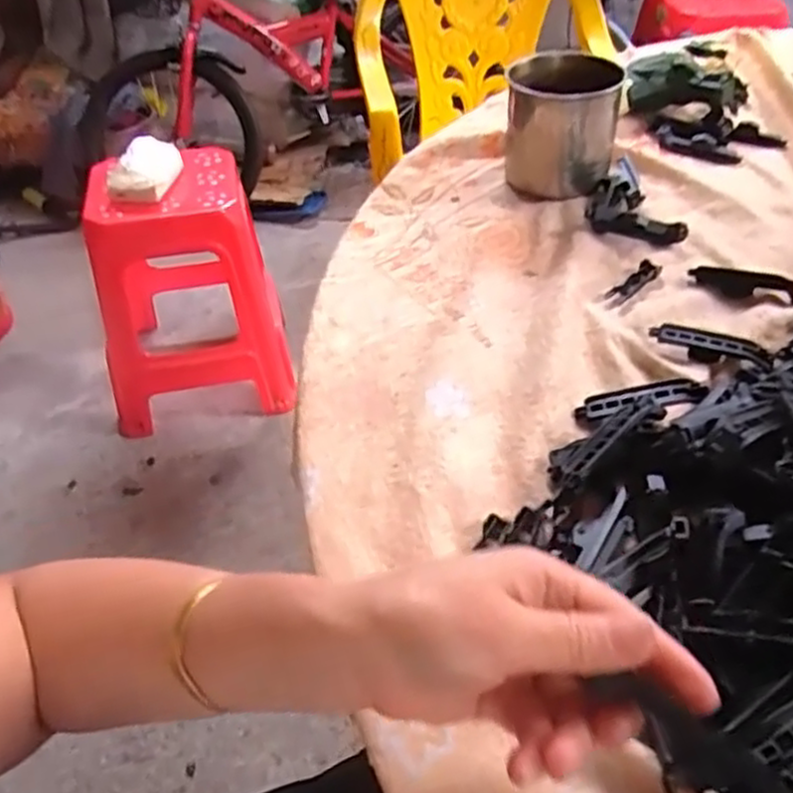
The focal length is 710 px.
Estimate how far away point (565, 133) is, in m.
0.565
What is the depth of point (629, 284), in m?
0.509
